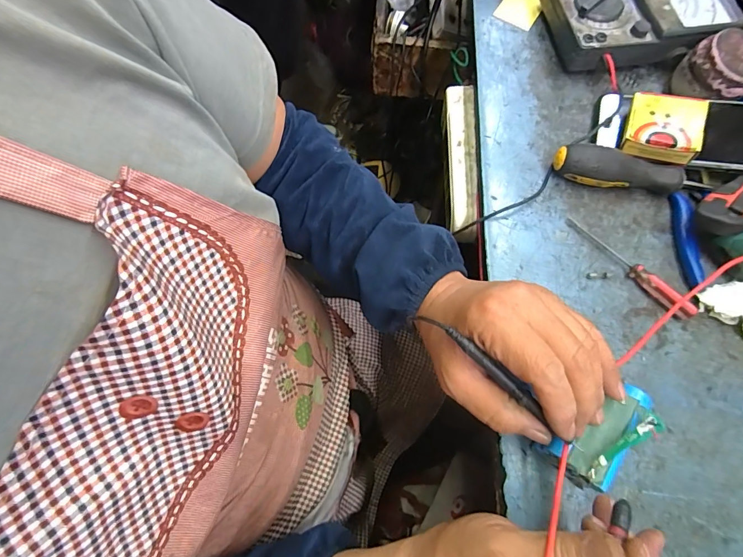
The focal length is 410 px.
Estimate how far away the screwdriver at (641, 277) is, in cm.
34.5
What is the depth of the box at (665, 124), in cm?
36.2
